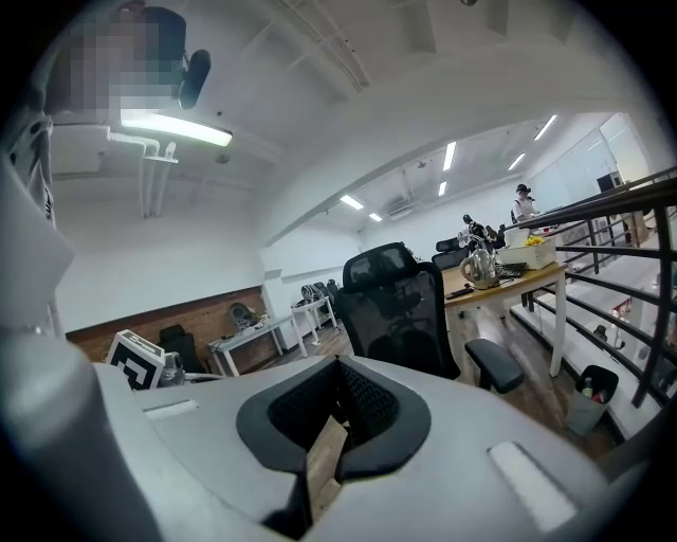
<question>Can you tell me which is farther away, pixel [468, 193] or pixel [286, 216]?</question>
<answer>Pixel [468, 193].</answer>
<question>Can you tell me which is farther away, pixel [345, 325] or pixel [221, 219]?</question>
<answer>Pixel [221, 219].</answer>
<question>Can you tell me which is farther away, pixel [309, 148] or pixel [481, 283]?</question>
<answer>Pixel [309, 148].</answer>
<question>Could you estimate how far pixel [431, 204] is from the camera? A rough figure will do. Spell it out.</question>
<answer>Sixteen feet.</answer>
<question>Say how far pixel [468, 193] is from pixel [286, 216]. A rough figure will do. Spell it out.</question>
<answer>Nineteen feet.</answer>
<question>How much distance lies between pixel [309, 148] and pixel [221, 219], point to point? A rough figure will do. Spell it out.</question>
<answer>Six feet.</answer>
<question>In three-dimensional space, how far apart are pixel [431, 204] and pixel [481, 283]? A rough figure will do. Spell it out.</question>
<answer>Eighteen feet.</answer>
